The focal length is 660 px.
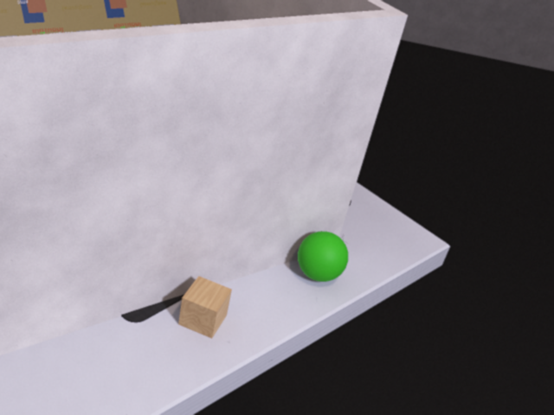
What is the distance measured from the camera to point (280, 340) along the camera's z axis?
1.644 ft

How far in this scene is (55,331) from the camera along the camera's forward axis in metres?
0.458

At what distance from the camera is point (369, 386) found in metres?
1.478

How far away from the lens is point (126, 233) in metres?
0.445

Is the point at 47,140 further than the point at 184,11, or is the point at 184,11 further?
the point at 184,11

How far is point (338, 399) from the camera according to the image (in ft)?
4.697

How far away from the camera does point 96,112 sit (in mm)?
376

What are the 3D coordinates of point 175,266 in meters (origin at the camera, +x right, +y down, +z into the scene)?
(-0.076, 0.045, 0.493)

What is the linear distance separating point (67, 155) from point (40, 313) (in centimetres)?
12.3

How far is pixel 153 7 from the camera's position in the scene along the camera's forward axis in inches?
23.62

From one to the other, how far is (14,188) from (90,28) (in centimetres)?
24.2

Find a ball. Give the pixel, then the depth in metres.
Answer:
(323,256), 0.538 metres

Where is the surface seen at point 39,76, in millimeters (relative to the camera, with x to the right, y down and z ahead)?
(-125, -69, 343)

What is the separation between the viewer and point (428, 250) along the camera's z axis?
24.89 inches

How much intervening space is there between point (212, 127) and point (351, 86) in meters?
0.119

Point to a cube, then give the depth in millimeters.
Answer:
[204, 307], 475 millimeters

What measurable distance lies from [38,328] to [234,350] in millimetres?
139
